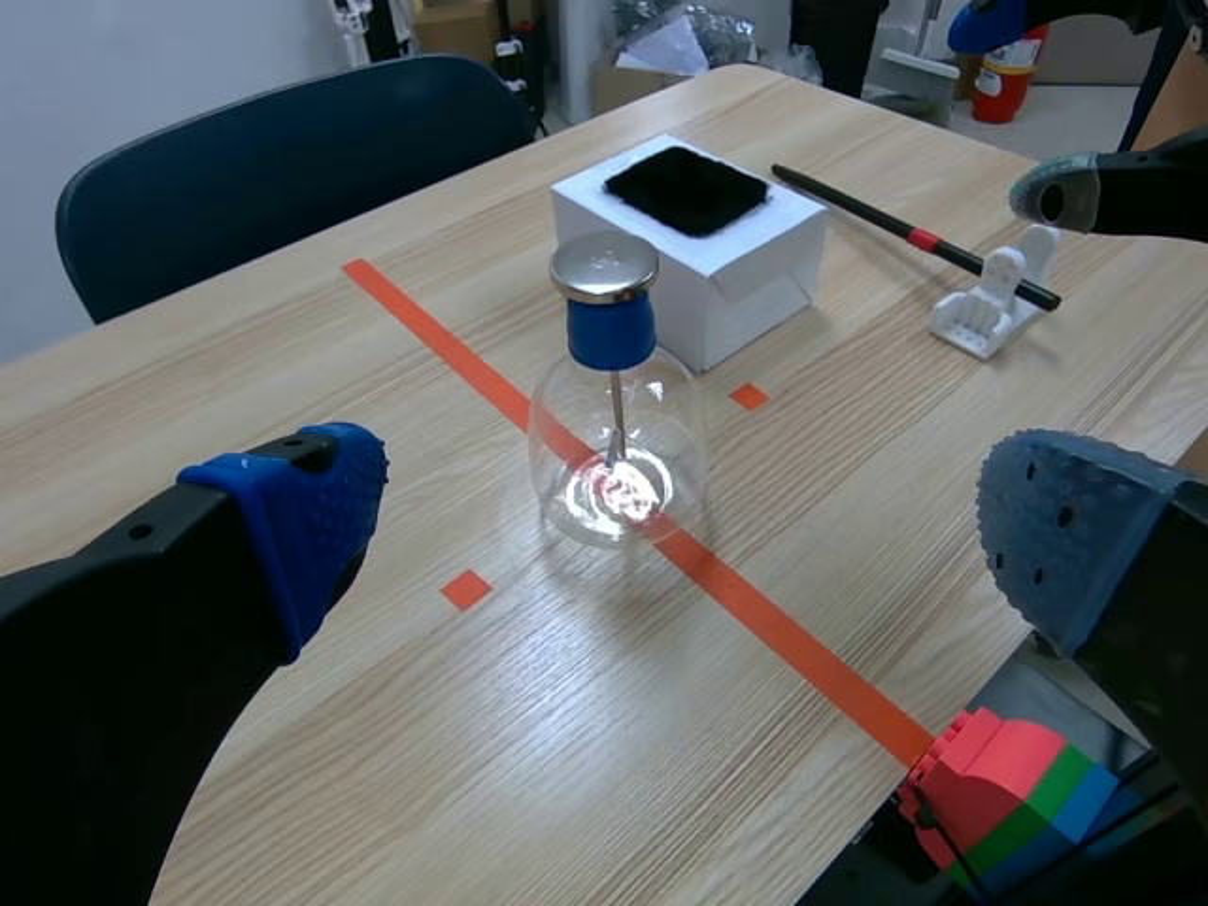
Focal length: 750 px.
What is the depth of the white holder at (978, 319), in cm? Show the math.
Real size ≈ 9.3 cm
Edge pixels: (953, 343), (1056, 247)
Size in the image = √((1056 − 953)² + (343 − 247)²) = 141 px
Distance from the camera = focal length × real size / size in the image = 750 × 9.3 / 141 = 49.5 cm
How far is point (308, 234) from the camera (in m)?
0.678
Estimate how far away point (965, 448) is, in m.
0.445
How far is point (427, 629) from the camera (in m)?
0.375
